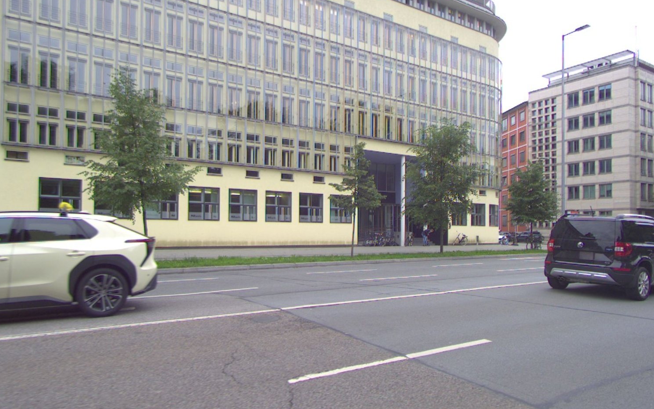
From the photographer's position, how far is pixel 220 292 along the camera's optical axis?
9.08 m

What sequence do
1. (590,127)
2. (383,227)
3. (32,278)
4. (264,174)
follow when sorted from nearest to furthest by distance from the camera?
(32,278) < (264,174) < (383,227) < (590,127)

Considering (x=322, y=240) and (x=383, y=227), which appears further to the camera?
(x=383, y=227)

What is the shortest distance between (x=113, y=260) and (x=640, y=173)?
6640 centimetres

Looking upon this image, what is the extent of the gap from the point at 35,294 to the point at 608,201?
213 ft

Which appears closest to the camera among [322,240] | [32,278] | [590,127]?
[32,278]

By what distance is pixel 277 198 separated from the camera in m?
28.1

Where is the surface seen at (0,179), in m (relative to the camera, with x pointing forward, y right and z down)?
(19.65, -15.59, -1.17)

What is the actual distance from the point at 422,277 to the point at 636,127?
59.3 meters

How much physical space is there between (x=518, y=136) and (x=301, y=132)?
1994 inches

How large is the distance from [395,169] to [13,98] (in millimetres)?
28510

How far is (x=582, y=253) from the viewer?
8.61 meters

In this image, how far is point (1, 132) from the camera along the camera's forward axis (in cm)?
1981

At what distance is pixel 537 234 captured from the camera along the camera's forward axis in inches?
363

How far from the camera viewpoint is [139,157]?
48.8ft

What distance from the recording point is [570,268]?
875cm

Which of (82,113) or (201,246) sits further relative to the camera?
(201,246)

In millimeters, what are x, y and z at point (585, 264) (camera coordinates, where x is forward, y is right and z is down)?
(8513, 4885, 1098)

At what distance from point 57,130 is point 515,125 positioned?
215 ft

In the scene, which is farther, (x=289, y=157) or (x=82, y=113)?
(x=289, y=157)

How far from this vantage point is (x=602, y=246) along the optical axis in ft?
27.8

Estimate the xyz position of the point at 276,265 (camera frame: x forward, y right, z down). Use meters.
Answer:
(16.20, -1.94, 2.23)

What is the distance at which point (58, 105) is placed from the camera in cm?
2093
